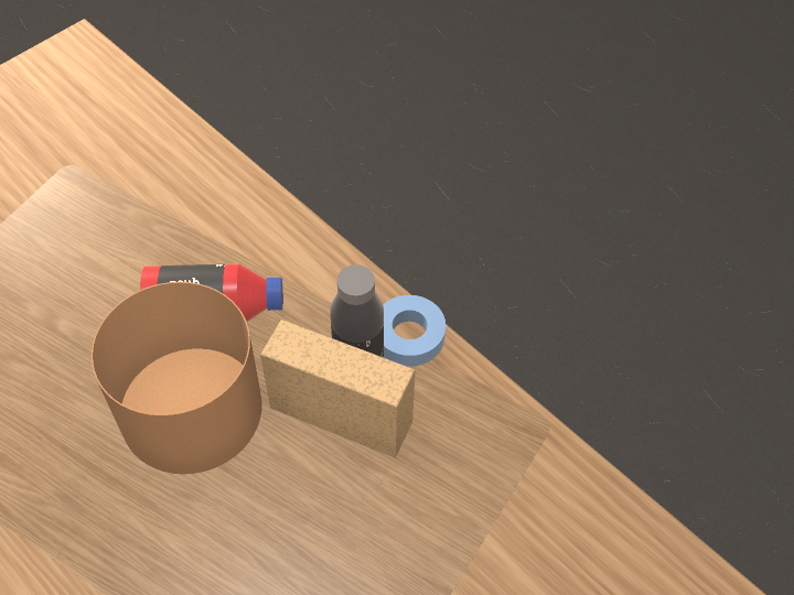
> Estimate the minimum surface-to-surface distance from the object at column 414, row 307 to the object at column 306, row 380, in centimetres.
4.9 cm
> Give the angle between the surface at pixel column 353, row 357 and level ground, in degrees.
0°
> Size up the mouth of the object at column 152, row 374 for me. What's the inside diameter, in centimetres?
12.3 cm
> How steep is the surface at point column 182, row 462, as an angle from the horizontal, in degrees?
89°
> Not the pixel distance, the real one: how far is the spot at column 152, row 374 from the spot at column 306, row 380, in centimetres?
16.9 cm
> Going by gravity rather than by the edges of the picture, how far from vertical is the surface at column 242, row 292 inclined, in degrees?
48°
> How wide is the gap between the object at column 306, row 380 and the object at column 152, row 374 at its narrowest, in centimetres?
0.7 cm
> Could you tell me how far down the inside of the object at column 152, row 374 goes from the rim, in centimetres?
10.3 cm
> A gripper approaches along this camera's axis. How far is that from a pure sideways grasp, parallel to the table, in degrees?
55°
